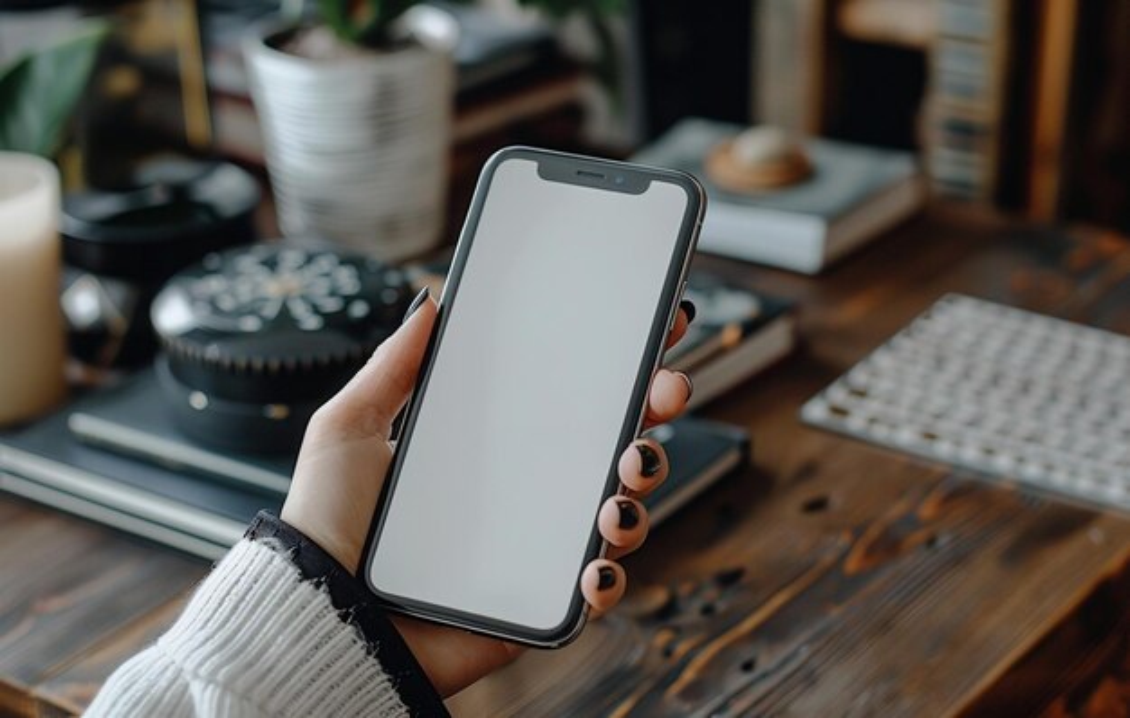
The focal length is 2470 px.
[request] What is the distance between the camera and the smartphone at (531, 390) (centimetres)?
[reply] 72.1 centimetres
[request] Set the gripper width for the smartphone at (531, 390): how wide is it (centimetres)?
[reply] 6.6 centimetres
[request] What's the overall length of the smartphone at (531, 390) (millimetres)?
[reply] 142 millimetres
